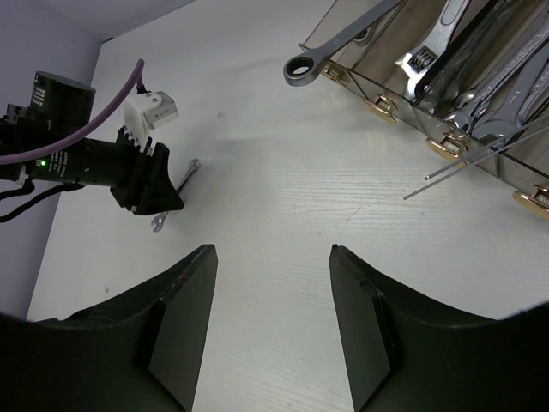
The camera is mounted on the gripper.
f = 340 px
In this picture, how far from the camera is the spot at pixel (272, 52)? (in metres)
about 0.488 m

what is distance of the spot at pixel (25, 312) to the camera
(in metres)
about 0.756 m

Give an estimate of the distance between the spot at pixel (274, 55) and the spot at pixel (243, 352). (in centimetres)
about 40.0 cm

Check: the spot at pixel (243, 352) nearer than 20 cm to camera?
no

